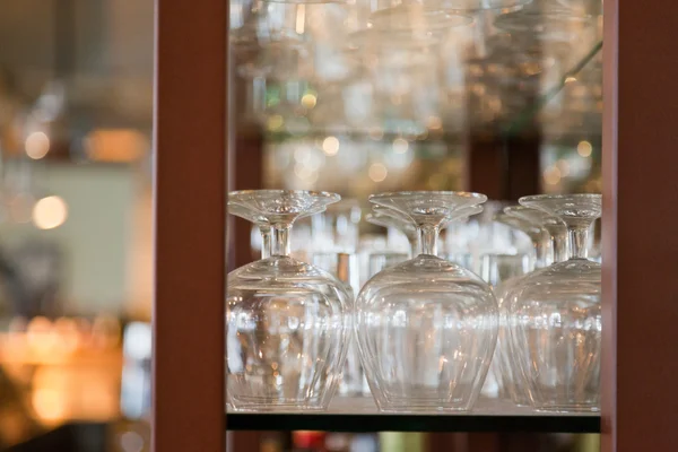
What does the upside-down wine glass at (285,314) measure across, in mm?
The estimated width of the upside-down wine glass at (285,314) is 75 millimeters.

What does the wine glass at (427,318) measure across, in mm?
The estimated width of the wine glass at (427,318) is 88 millimeters.

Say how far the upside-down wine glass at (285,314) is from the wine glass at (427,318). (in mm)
The real-world distance between the upside-down wine glass at (285,314) and the wine glass at (427,318) is approximately 87 millimeters.

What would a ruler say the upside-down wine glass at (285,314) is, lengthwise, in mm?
In the real world, the longest dimension of the upside-down wine glass at (285,314) is about 135 millimeters.

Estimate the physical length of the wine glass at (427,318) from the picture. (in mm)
From one end to the other, the wine glass at (427,318) is roughly 133 millimeters.

